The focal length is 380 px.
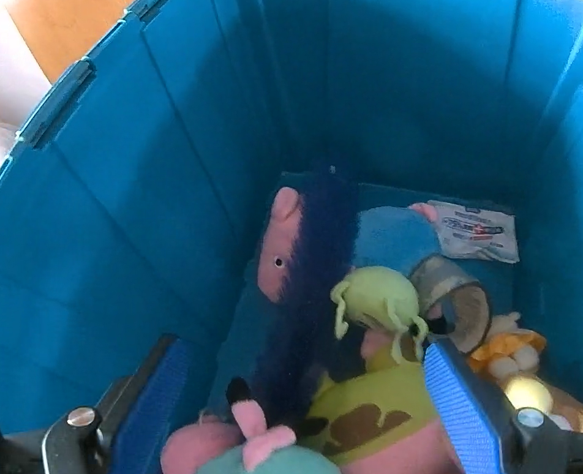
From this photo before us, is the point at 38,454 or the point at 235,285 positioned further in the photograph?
the point at 235,285

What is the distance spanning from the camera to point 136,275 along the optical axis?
0.819 feet

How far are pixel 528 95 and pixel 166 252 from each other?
1.201ft

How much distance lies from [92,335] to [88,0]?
40.3 centimetres

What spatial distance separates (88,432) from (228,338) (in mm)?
338

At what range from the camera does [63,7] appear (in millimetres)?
360

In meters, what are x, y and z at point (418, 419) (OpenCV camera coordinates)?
(0.088, 0.128, 0.232)

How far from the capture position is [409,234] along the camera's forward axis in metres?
0.343

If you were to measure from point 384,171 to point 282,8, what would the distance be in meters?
0.232

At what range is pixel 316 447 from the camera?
0.795 ft

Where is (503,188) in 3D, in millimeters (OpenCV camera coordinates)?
(262, -61, 413)

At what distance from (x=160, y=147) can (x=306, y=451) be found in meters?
0.236

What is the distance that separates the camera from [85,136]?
0.626ft

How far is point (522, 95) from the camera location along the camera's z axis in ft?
1.004

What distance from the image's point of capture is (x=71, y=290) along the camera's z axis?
0.193 m

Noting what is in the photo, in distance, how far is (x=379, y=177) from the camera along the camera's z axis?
0.462 meters

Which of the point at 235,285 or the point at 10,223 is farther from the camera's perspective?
the point at 235,285

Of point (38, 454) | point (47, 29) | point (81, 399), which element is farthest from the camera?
point (47, 29)

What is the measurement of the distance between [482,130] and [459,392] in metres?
0.353

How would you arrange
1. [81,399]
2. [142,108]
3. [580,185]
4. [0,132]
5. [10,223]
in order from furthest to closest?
[0,132]
[580,185]
[142,108]
[81,399]
[10,223]

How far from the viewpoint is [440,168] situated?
1.377 feet

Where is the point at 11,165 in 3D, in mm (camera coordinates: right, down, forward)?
(-139, -36, 147)

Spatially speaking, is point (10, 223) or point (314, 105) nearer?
point (10, 223)
